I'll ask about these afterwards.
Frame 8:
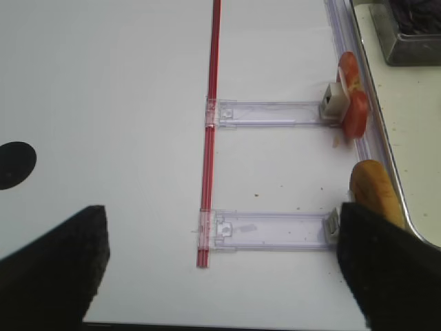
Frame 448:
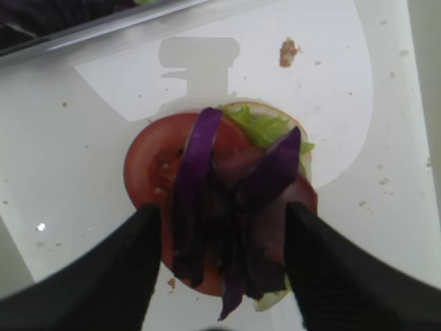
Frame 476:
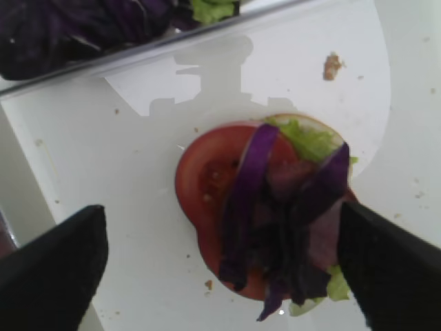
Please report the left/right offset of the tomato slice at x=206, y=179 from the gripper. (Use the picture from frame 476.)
left 0.7cm
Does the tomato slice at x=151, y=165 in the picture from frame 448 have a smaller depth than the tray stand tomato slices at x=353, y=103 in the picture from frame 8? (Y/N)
Y
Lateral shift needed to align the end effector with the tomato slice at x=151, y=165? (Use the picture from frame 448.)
left 3.2cm
